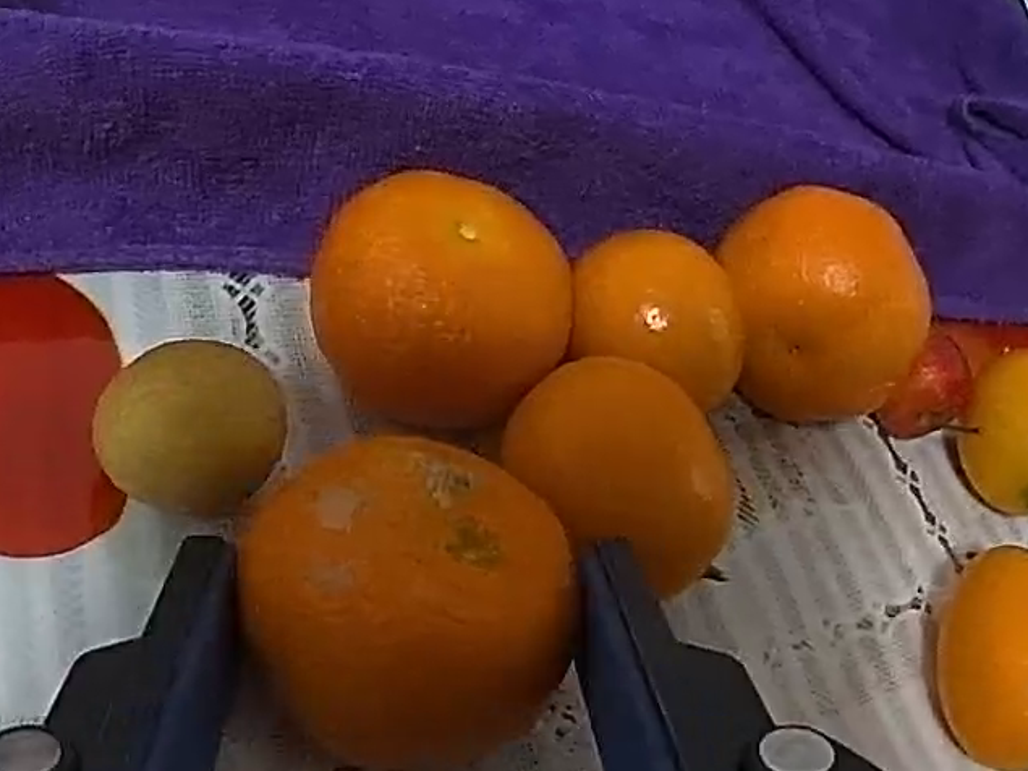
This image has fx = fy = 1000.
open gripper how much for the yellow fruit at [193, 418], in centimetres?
I'd say 2.5 cm.

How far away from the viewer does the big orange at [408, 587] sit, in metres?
0.101 m.

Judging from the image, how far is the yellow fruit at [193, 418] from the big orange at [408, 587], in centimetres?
It comes to 3.9 cm.

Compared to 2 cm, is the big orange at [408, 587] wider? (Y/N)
Y

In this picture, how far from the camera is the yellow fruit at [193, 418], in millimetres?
The depth is 125 mm.

